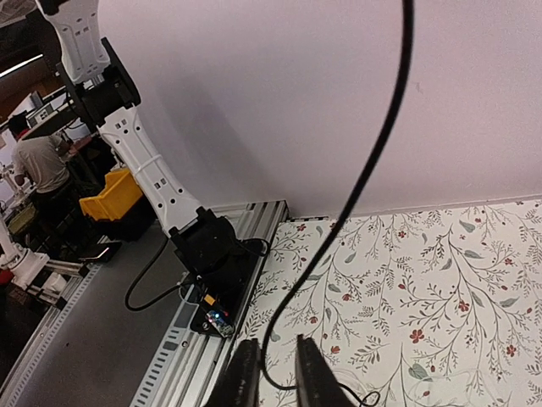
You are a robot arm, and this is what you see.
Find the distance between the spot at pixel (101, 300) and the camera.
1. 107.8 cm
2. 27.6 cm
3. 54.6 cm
3.
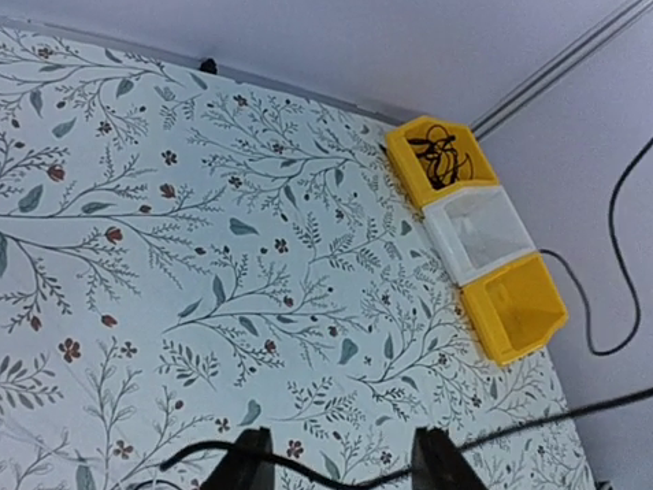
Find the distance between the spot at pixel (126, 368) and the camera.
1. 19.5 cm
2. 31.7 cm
2.
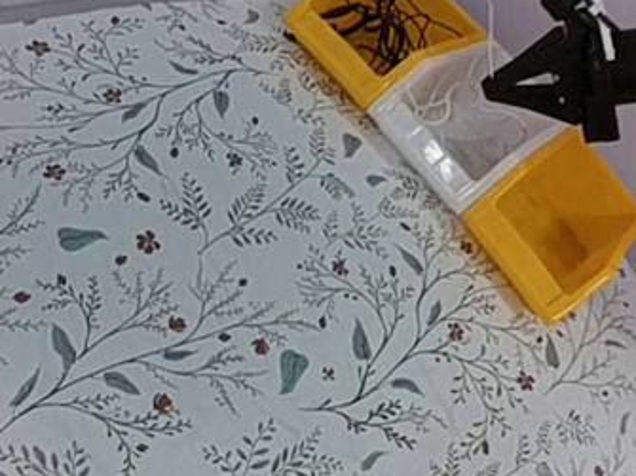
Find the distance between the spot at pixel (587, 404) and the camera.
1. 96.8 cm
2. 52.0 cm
2.
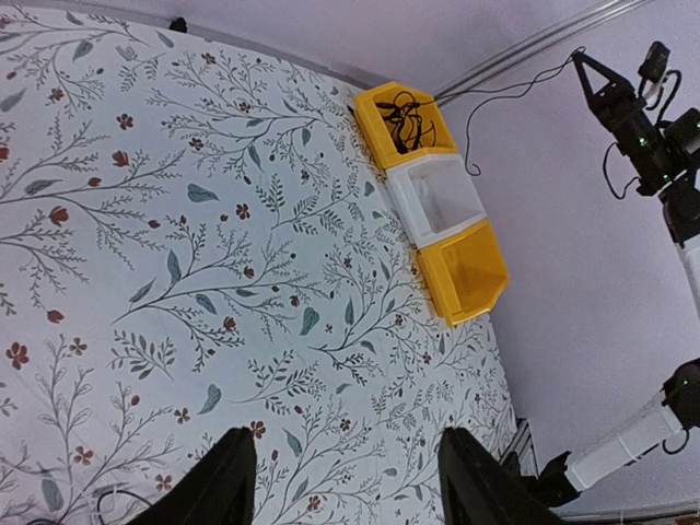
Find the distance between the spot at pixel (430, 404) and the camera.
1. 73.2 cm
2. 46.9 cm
2.
